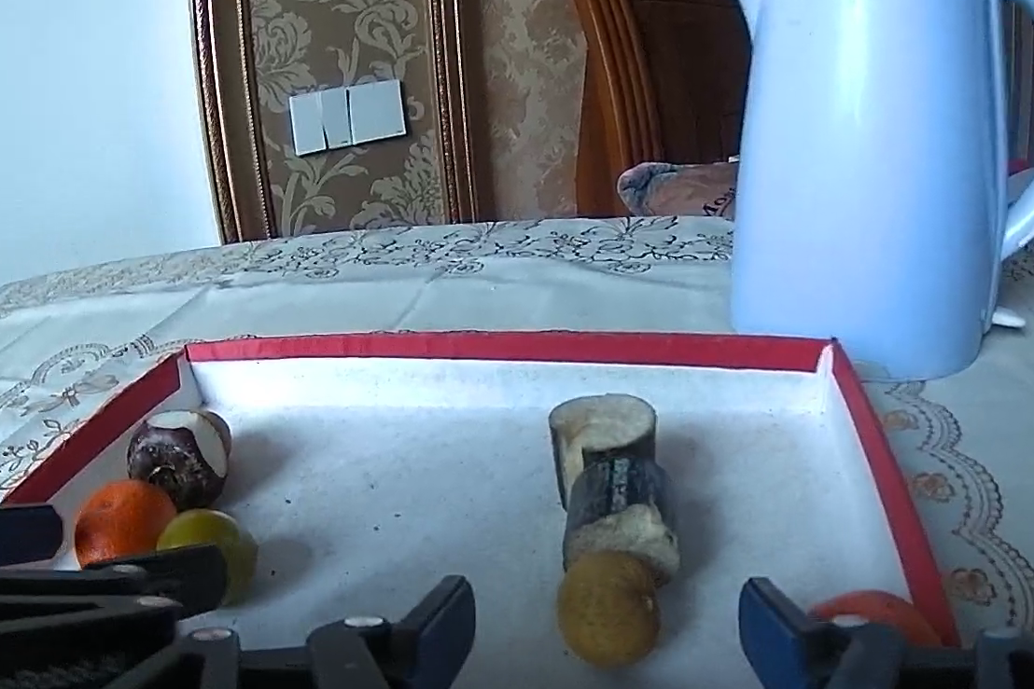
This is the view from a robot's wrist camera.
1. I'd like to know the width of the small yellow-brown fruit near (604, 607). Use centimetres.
I'd say 2.6 cm.
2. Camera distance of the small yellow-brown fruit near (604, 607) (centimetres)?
The depth is 17.1 cm.
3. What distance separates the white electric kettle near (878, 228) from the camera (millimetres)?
Roughly 306 mm from the viewpoint.
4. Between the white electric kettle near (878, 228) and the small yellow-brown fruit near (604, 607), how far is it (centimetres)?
Approximately 23.4 cm.
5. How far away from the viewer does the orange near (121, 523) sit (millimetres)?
The orange near (121, 523) sits about 194 mm away.
